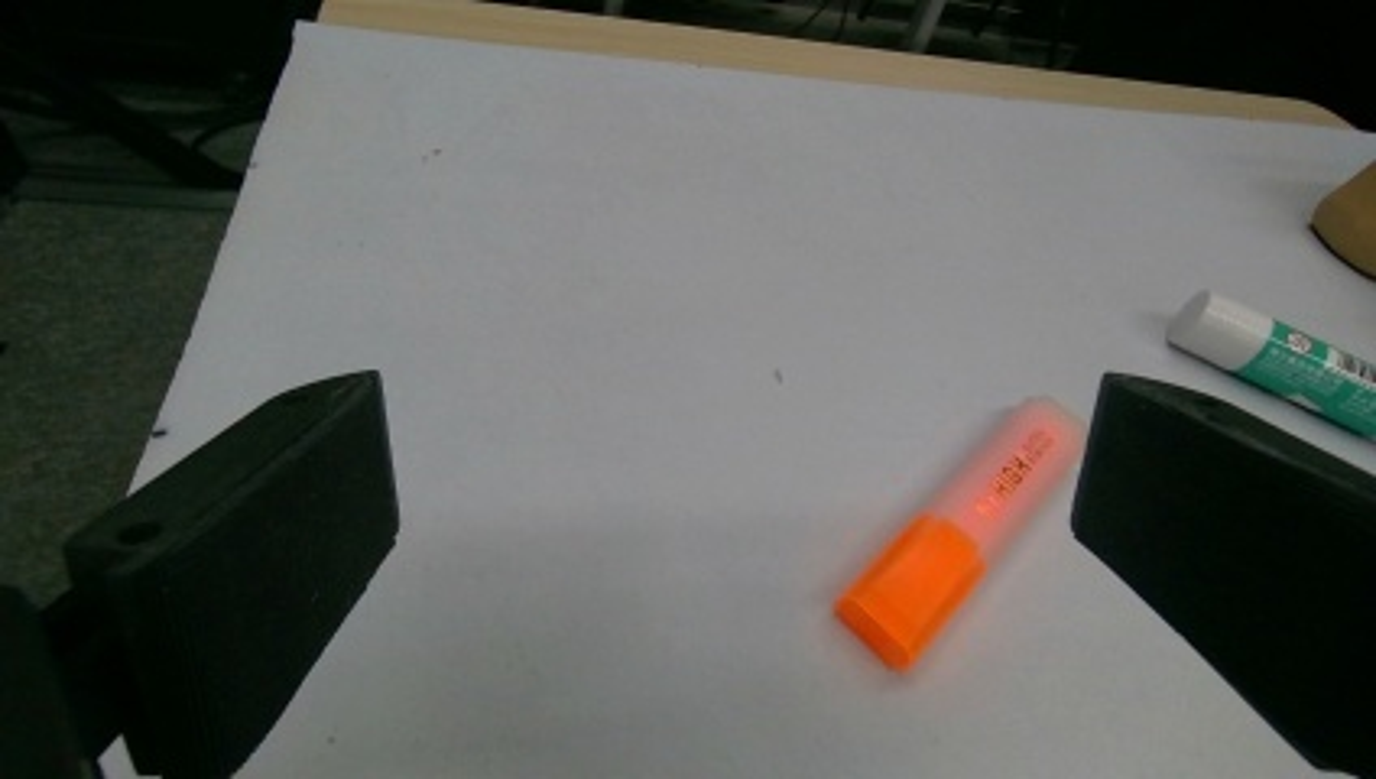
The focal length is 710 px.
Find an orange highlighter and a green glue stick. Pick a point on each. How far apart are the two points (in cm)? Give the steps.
Orange highlighter: at (900, 602), depth ≈ 18.6 cm
Green glue stick: at (1267, 352), depth ≈ 28.2 cm
Difference in the image plane ≈ 19.1 cm
Depth difference = 28.2 - 18.6 = 9.6 cm
Total distance = √(difference in the image plane² + depth difference²) = √(19.1² + 9.6²) = 21.4 cm
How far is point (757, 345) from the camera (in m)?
0.25
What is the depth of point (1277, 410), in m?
0.29
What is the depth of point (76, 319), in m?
0.98
